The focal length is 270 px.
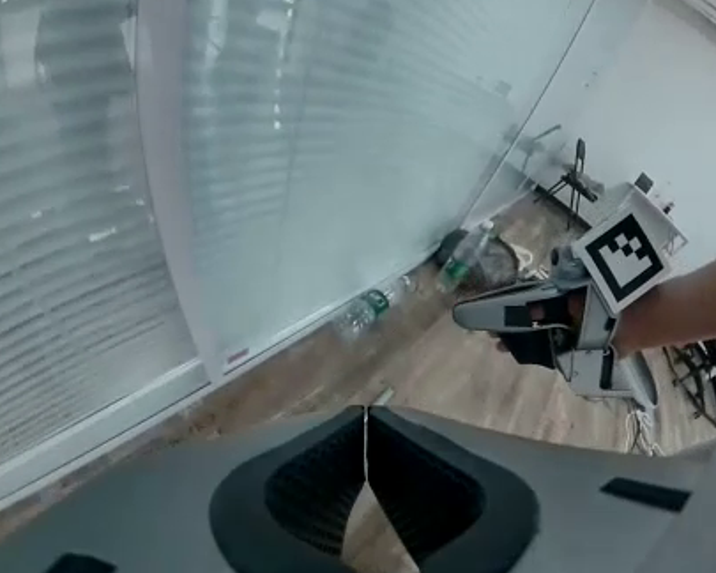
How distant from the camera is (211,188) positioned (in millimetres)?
257

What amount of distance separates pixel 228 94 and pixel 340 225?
0.33 m

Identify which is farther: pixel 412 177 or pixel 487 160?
pixel 487 160

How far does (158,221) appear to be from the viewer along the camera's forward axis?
224 millimetres

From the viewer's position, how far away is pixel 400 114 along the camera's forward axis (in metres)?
0.38

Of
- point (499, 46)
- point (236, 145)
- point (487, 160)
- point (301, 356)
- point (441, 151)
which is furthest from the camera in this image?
point (487, 160)

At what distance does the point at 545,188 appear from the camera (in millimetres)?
2665

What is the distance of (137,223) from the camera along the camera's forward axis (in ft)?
0.71

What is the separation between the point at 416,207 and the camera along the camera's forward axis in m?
0.71

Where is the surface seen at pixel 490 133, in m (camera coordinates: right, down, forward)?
(0.400, -0.460, 0.685)

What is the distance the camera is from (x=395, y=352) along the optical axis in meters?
0.79

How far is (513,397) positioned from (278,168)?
0.96 metres

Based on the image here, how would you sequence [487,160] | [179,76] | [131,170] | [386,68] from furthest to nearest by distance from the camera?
[487,160] > [386,68] > [131,170] > [179,76]

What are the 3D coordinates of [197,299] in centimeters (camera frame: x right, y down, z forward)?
(-22.9, 2.0, 34.8)

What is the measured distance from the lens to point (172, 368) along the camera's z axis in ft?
1.53

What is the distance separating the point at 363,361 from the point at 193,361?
43.4 centimetres

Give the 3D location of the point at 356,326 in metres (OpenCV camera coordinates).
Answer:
(-0.005, 0.112, 0.741)

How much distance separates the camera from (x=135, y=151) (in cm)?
16.6

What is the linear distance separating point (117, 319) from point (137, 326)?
0.127 ft

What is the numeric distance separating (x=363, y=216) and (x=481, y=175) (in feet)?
2.10

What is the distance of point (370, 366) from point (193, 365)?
0.45 m

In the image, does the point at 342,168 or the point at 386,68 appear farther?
the point at 342,168

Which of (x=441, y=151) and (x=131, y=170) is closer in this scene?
(x=131, y=170)
